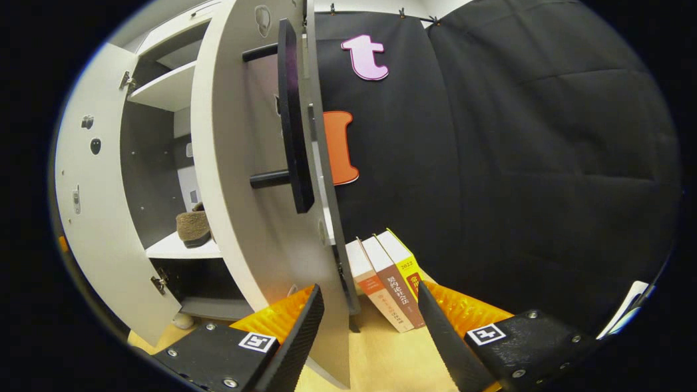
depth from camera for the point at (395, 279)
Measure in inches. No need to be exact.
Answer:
roughly 15 in
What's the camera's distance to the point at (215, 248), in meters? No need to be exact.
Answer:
roughly 0.37 m
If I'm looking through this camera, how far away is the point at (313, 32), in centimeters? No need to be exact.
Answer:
roughly 28 cm
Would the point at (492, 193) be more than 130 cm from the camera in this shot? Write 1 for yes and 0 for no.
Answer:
0
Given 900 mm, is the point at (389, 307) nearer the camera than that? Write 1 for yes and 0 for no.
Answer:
1
